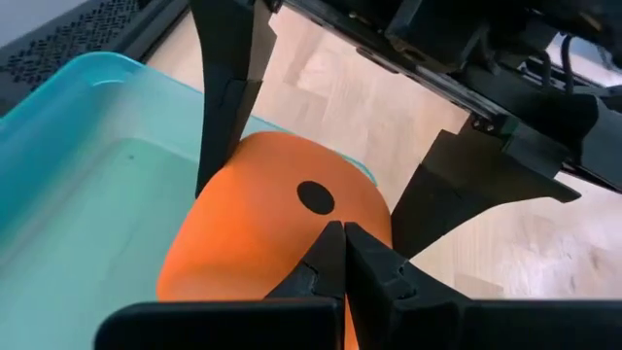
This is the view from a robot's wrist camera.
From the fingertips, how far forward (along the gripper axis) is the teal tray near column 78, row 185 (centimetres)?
around 6.5 cm

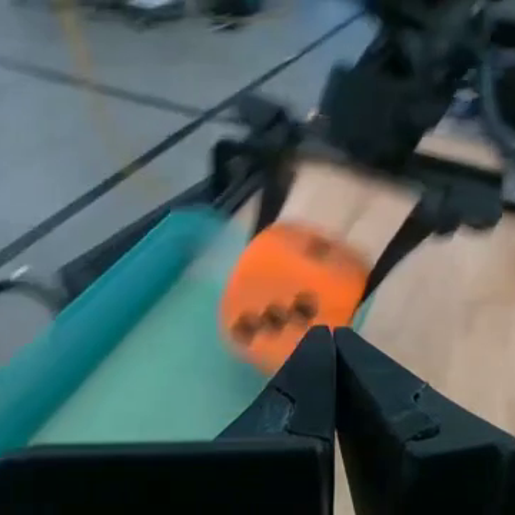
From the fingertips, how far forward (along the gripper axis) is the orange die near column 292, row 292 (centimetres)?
around 15.2 cm

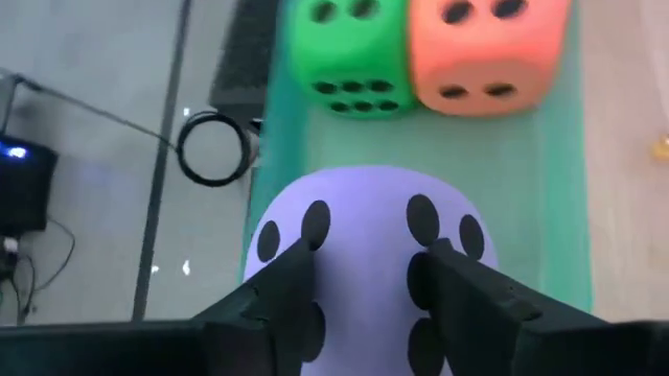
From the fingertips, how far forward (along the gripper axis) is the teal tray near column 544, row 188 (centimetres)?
around 10.5 cm

